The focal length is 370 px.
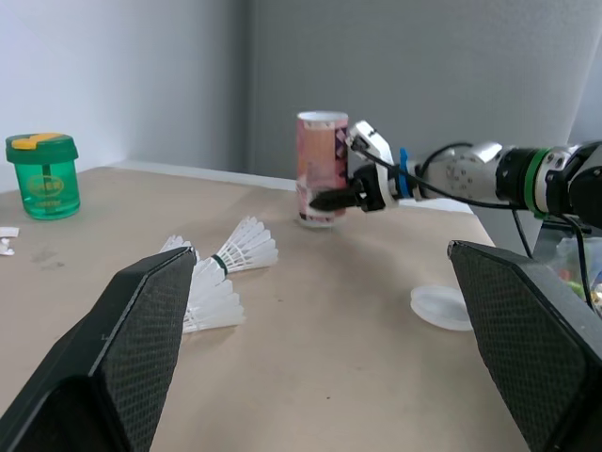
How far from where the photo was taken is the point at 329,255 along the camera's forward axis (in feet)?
1.410

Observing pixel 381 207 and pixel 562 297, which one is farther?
pixel 381 207

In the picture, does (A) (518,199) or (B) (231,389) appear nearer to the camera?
(B) (231,389)

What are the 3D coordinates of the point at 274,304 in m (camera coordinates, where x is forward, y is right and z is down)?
(0.334, -0.026, 0.072)

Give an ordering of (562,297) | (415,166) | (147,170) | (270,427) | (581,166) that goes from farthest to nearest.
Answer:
(147,170)
(415,166)
(581,166)
(270,427)
(562,297)

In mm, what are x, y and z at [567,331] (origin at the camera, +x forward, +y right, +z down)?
(60, 43, 18)

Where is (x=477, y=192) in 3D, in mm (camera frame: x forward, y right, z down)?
(383, 181, -34)

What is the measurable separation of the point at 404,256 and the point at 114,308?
406 mm

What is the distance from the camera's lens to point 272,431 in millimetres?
211

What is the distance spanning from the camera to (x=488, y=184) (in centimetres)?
37.1

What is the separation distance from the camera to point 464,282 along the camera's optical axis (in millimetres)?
98

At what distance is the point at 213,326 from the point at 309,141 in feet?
0.904

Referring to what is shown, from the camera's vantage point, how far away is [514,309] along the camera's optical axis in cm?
7.3

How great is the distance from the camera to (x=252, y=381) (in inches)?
9.67

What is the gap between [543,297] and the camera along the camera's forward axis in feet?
0.218

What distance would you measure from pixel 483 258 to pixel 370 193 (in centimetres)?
38.4

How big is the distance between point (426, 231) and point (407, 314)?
0.698ft

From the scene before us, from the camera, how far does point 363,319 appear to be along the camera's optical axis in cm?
31.9

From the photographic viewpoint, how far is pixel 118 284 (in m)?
0.071

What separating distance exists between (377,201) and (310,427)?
0.303m

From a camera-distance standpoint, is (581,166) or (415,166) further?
(415,166)

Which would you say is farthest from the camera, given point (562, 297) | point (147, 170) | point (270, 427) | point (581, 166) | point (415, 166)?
point (147, 170)

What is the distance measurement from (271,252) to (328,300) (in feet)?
0.307
